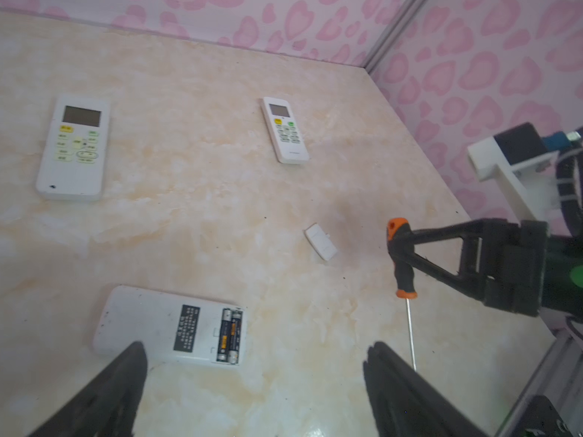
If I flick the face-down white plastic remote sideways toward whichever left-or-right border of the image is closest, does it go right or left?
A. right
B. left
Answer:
B
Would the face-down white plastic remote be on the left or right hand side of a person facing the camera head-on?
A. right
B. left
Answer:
A
